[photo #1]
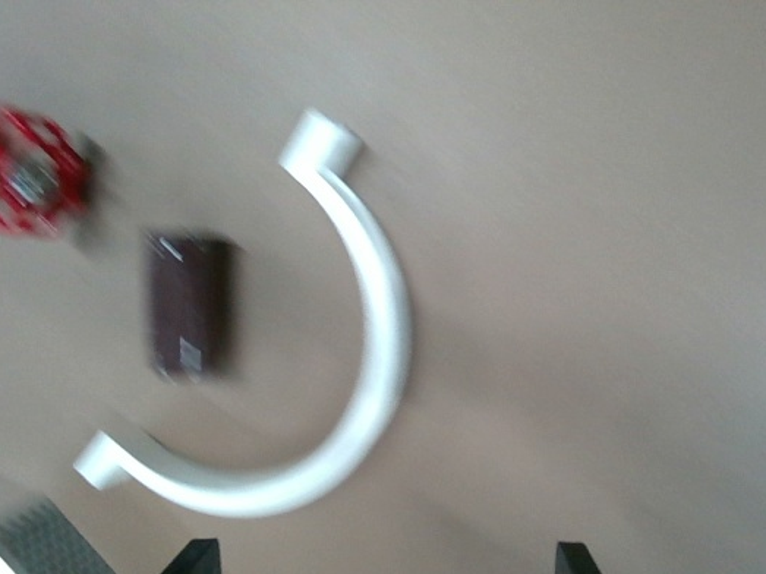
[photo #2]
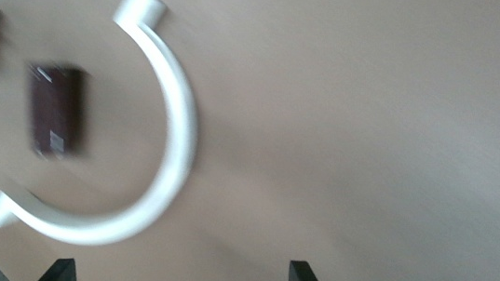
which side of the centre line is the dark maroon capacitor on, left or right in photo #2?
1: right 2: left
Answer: 2
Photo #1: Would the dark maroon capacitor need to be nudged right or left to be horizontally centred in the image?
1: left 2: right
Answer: 2
